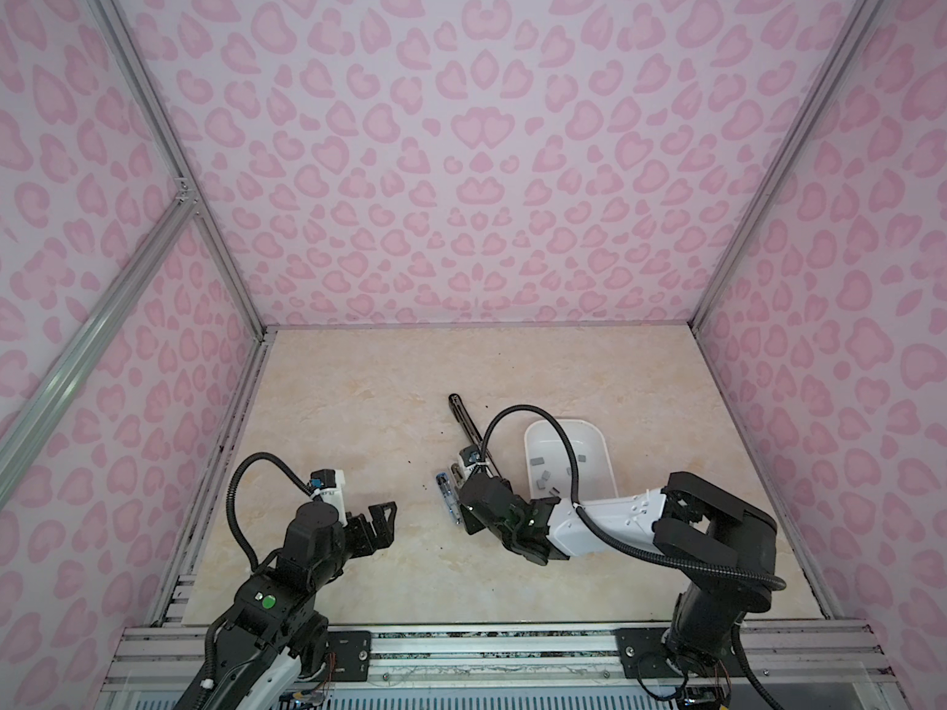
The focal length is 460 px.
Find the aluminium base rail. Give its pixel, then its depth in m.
(796, 660), 0.744 m
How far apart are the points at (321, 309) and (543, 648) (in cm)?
92.7
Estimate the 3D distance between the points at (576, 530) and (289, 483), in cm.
41.7
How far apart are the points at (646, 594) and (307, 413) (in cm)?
78.4
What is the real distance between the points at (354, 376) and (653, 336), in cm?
78.1
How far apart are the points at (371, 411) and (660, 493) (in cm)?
69.3
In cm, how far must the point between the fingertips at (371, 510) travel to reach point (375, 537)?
9.4
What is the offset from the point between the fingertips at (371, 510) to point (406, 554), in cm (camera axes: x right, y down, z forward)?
5.8, 9.5, 4.4
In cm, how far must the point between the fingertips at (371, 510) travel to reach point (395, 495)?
12.4
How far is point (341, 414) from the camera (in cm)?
106.1
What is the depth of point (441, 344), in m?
1.198
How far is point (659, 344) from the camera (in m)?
1.204
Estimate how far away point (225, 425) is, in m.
1.102
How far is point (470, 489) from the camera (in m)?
0.700
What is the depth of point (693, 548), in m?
0.458
